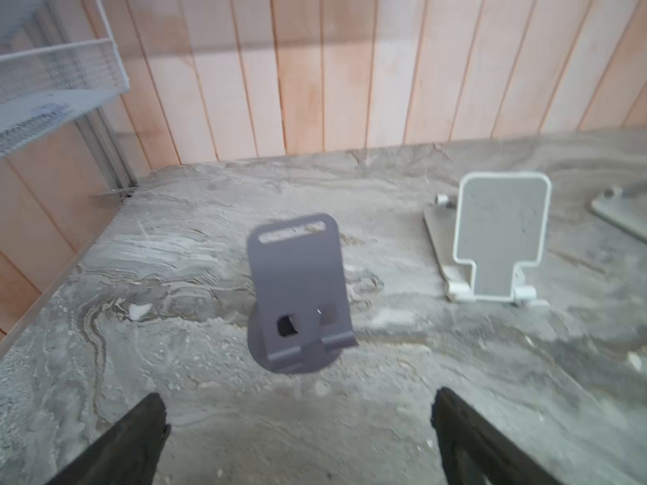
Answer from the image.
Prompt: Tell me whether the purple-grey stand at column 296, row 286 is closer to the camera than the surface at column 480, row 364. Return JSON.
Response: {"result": true}

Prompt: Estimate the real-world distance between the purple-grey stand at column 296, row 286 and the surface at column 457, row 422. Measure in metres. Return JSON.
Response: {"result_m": 0.108}

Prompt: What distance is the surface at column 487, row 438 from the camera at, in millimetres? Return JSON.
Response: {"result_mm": 72}

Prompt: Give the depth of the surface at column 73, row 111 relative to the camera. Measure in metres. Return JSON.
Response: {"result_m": 0.246}

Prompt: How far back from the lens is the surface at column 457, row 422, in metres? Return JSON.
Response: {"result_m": 0.082}

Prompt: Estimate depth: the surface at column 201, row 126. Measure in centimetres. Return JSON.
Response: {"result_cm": 43.6}

